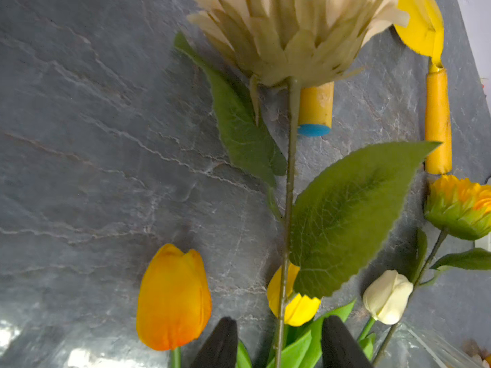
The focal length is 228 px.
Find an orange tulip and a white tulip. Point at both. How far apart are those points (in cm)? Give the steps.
Orange tulip: at (173, 298), depth: about 10.4 cm
White tulip: at (386, 296), depth: about 20.1 cm
Gap across the image: about 14.9 cm
Depth gap = 20.1 - 10.4 = 9.7 cm
Distance = sqrt(gap across the image^2 + depth gap^2) = sqrt(14.9^2 + 9.7^2) = 17.8 cm
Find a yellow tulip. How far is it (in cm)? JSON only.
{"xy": [299, 308], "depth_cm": 14.1}
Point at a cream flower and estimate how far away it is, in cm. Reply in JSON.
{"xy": [292, 42], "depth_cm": 8.8}
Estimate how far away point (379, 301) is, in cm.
20.1
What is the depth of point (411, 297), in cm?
26.9
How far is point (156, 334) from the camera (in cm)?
10.3
